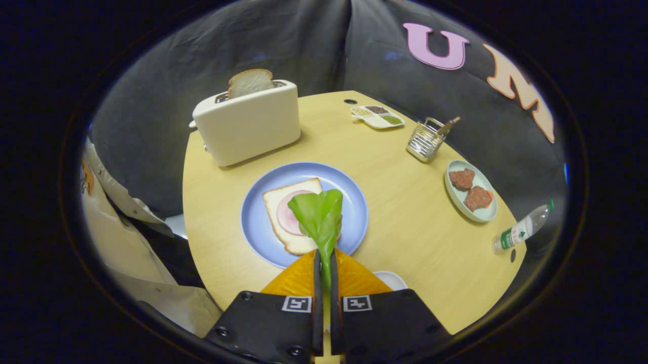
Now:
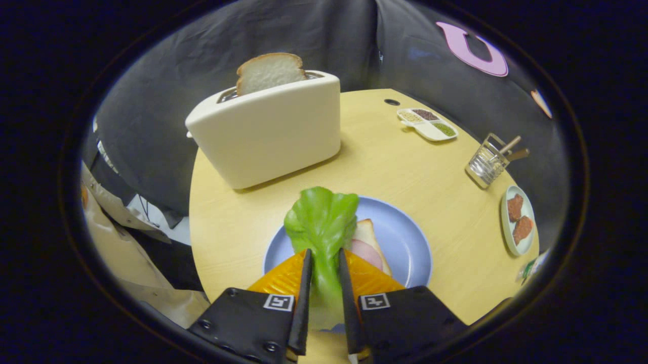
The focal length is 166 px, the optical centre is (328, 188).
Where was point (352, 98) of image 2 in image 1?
[316, 99]
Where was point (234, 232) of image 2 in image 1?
[220, 199]
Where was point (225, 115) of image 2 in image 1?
[220, 111]
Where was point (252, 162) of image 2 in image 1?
[236, 145]
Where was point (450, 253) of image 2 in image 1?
[392, 209]
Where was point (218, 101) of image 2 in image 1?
[215, 102]
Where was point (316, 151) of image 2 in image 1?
[281, 138]
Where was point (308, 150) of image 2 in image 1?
[275, 137]
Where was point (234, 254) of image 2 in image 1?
[220, 215]
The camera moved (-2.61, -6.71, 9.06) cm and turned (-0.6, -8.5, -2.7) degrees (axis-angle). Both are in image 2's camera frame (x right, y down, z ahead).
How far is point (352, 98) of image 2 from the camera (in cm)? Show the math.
In image 1: (316, 99)
Lens distortion: too large to triangulate
Depth by eye ~ 48.7 cm
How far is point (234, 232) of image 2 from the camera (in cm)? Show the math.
In image 1: (220, 199)
Lens distortion: too large to triangulate
Depth by eye ~ 22.3 cm
